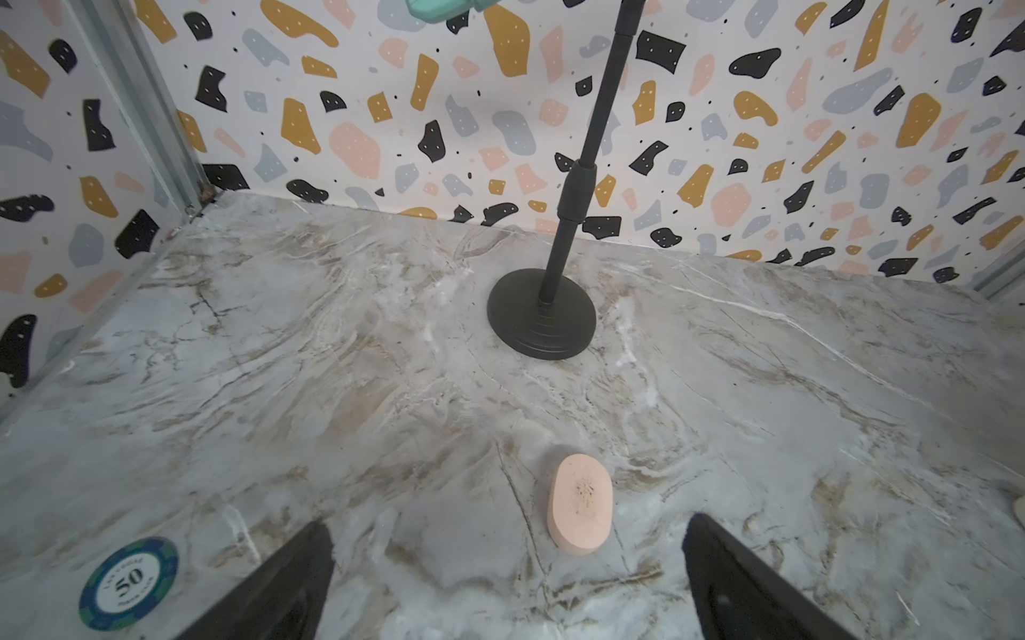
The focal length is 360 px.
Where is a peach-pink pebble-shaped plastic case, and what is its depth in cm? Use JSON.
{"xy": [578, 502], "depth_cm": 23.7}
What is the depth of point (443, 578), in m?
0.222
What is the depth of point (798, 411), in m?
0.353
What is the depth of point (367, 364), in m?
0.311
